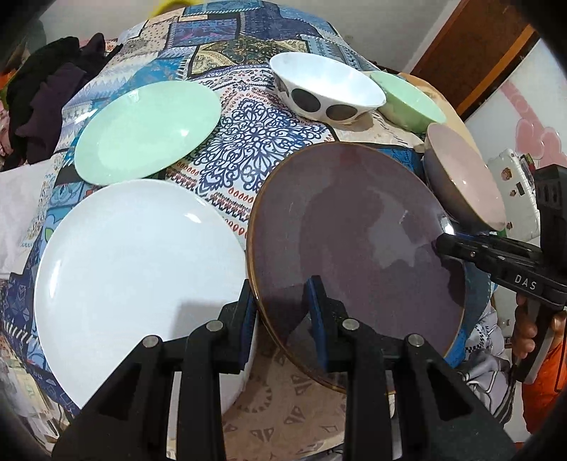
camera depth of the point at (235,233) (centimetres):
15.3
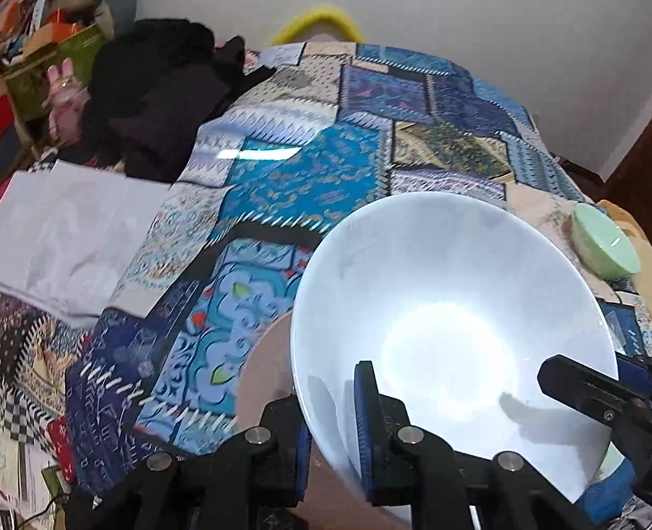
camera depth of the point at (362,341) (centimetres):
13.2
